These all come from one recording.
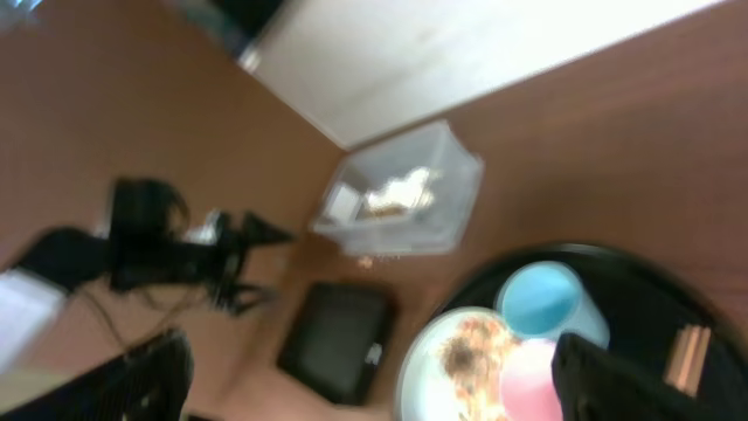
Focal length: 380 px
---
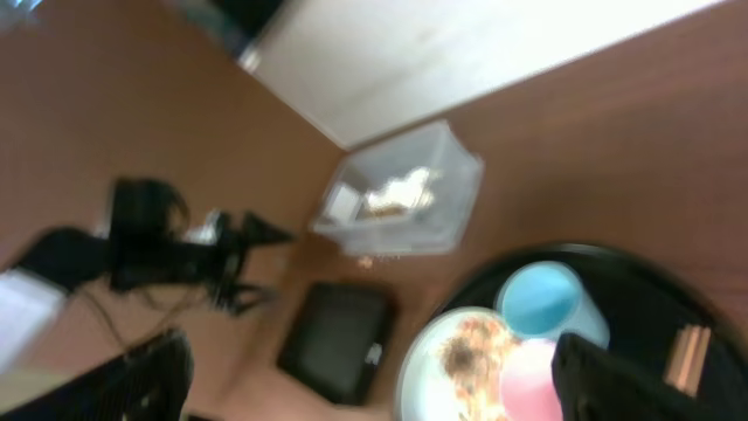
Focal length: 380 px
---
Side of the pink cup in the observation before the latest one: right.
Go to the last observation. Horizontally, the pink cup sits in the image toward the right.
